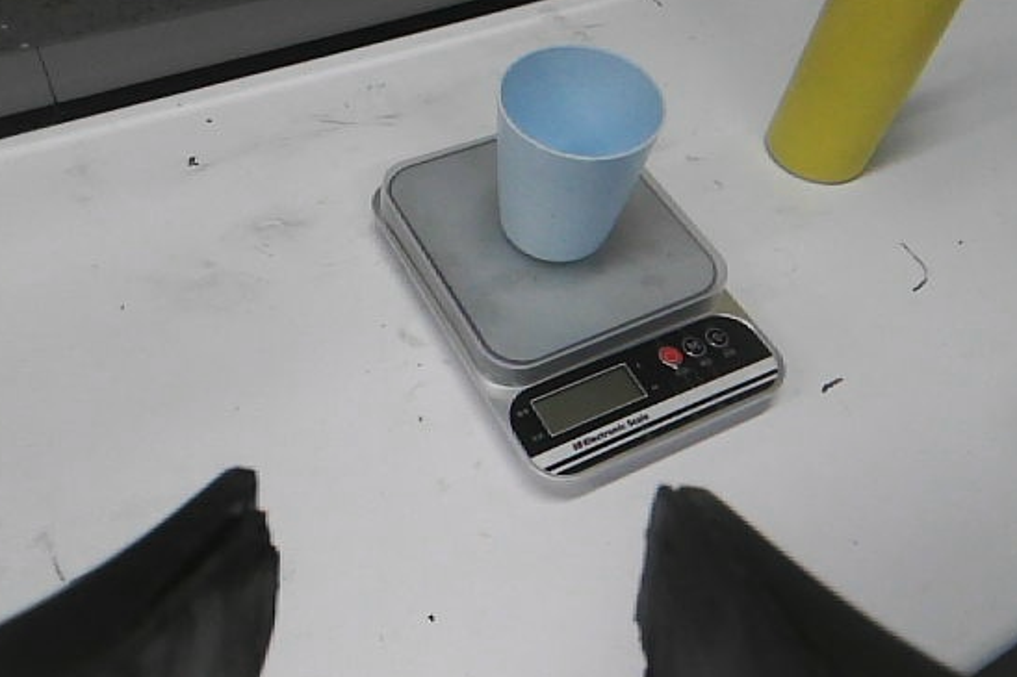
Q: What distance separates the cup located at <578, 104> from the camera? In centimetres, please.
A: The cup located at <578, 104> sits about 44.2 centimetres away.
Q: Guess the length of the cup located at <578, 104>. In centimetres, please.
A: Looks like 9.8 centimetres.
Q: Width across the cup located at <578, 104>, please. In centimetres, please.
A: Something like 6.7 centimetres.
